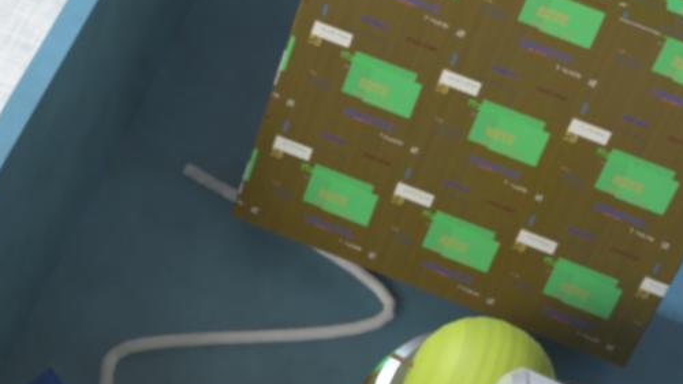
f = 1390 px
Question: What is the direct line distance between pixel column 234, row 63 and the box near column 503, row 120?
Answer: ~19.5 centimetres

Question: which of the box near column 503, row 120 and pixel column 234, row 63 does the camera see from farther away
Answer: Pixel column 234, row 63

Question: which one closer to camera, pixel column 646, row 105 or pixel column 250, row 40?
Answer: Pixel column 646, row 105

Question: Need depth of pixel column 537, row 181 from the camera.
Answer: ~64.5 centimetres

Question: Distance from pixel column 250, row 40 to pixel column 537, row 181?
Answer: ~21.3 centimetres

